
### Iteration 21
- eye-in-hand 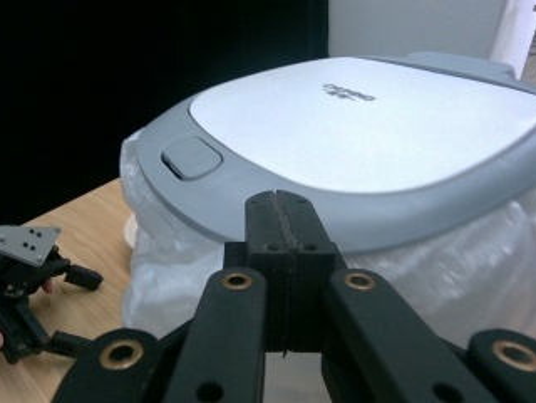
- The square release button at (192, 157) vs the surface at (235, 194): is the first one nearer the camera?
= no

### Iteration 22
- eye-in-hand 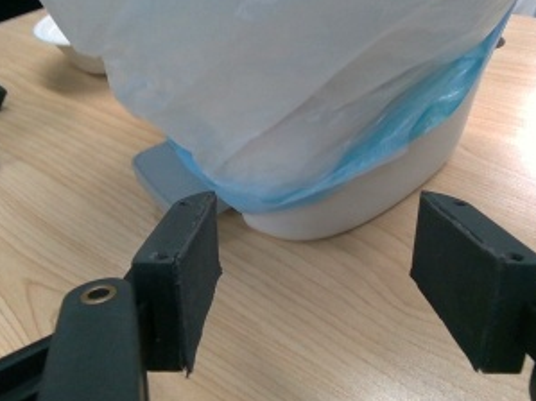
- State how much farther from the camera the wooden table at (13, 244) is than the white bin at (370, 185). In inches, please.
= 1.6
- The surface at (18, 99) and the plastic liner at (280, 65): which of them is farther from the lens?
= surface at (18, 99)
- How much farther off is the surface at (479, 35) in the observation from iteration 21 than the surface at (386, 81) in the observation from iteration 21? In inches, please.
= 49.5
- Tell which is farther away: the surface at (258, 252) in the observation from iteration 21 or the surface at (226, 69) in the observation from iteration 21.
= surface at (226, 69) in the observation from iteration 21

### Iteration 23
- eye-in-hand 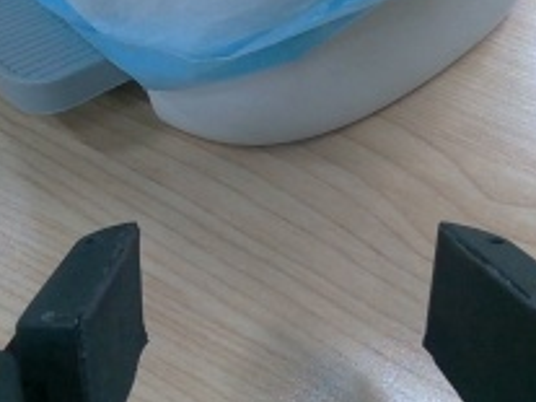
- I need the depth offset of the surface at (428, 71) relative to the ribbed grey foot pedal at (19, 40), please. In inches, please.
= 1.1
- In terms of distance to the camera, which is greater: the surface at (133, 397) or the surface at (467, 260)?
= surface at (133, 397)
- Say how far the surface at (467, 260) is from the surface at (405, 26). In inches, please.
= 3.4
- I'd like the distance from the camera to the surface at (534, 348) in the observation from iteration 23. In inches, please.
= 2.9
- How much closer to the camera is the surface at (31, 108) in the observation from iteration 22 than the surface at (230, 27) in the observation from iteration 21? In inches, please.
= 45.9

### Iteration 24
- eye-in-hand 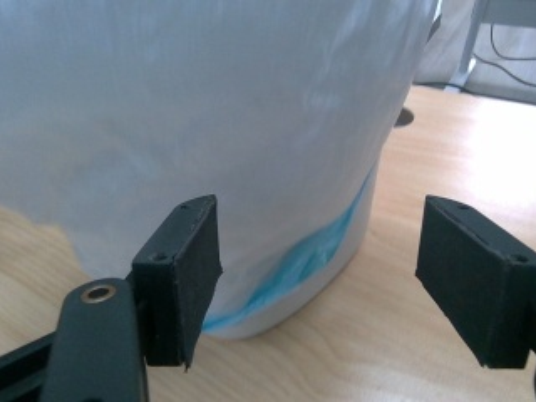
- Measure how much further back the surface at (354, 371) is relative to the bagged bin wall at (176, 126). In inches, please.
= 4.7
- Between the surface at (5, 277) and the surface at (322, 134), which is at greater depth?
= surface at (5, 277)
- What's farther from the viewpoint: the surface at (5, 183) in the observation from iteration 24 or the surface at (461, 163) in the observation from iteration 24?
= surface at (461, 163) in the observation from iteration 24
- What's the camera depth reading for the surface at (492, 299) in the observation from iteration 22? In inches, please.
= 2.7
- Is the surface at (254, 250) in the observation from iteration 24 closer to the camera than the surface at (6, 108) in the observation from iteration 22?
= yes
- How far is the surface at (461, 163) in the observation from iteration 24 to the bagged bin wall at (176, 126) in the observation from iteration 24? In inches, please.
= 13.0
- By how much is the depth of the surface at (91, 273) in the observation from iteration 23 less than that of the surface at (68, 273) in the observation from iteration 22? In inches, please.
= 5.3
